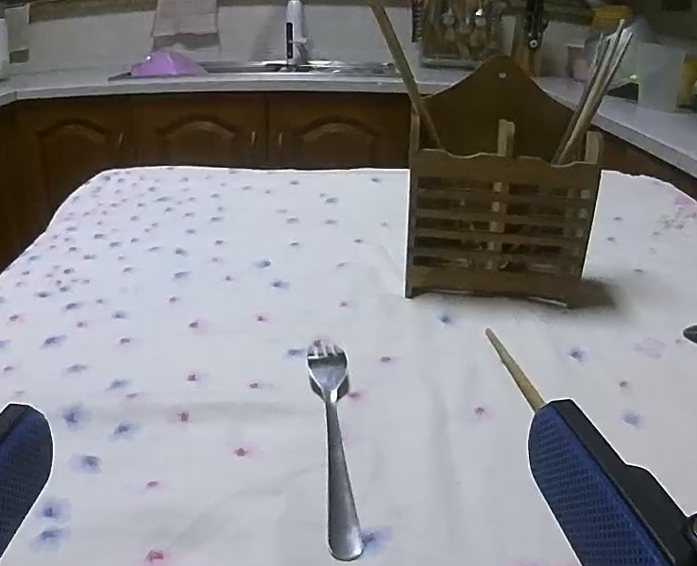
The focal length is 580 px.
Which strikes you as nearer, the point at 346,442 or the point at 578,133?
the point at 346,442

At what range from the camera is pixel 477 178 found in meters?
0.412

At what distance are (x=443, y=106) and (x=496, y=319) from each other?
0.573ft

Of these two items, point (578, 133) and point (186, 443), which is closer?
point (186, 443)

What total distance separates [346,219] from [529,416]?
0.331 meters

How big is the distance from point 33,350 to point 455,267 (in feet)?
1.028

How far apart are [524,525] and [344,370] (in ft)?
0.496

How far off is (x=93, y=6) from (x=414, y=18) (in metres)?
1.123

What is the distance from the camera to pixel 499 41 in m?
1.732

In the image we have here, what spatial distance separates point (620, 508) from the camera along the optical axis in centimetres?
7.7

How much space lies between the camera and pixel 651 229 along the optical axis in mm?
612

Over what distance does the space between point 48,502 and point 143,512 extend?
47 mm

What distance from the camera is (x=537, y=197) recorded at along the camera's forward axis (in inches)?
16.34

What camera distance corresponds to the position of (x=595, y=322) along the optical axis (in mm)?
424

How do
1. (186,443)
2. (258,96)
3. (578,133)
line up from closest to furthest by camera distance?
(186,443) → (578,133) → (258,96)

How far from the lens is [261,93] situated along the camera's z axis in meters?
1.381

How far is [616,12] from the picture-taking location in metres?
1.608

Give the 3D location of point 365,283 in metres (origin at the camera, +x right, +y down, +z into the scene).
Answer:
(0.013, 0.000, 0.469)

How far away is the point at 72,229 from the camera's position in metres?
0.543

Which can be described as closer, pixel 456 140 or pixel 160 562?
pixel 160 562

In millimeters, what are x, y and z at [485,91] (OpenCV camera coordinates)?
(114, -153, 446)

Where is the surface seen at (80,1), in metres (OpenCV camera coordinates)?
(-0.938, -1.001, 1.741)

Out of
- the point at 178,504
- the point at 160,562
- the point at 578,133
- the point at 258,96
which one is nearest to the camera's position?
the point at 160,562
